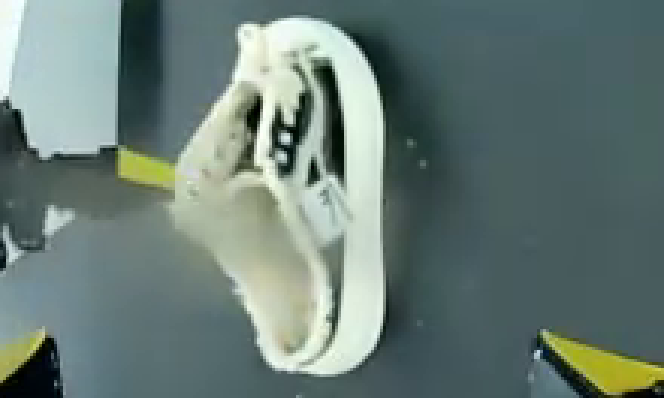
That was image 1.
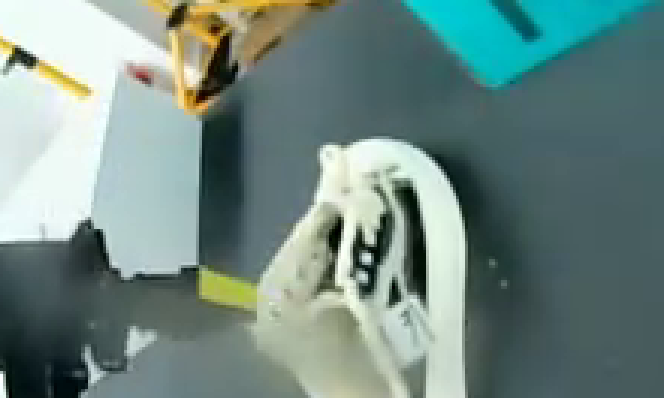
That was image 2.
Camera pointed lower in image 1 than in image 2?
yes
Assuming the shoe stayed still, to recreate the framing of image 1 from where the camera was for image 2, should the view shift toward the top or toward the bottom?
toward the bottom
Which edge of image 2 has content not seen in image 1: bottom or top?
top
